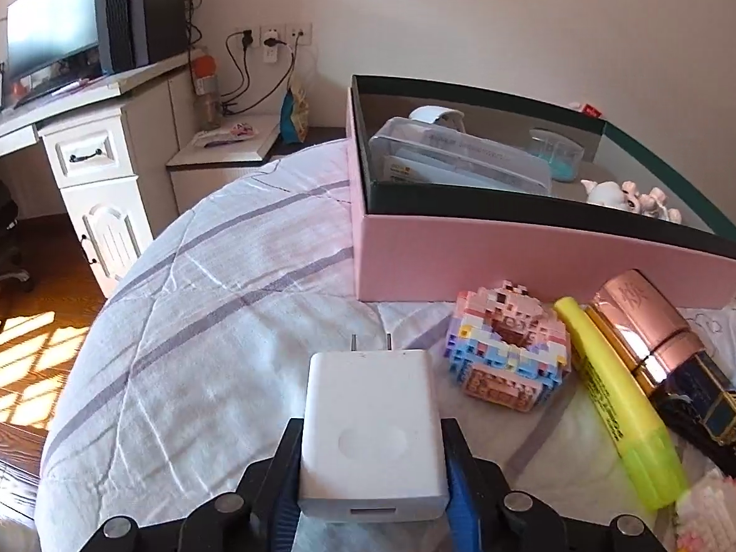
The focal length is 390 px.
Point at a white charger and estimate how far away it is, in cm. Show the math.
Location: (372, 442)
Edge pixels: (303, 428), (440, 428)
Size in pixels = 440 - 303 = 137 px
True size ≈ 3.8 cm
Depth = focal length · true size / size in pixels = 390 · 3.8 / 137 = 10.8 cm
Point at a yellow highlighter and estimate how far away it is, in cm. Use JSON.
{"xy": [653, 467], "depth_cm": 10.9}
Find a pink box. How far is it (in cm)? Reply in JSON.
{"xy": [410, 258], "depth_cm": 16.1}
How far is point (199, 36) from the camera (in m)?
0.930
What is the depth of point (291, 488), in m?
0.090
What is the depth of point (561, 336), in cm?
14.2
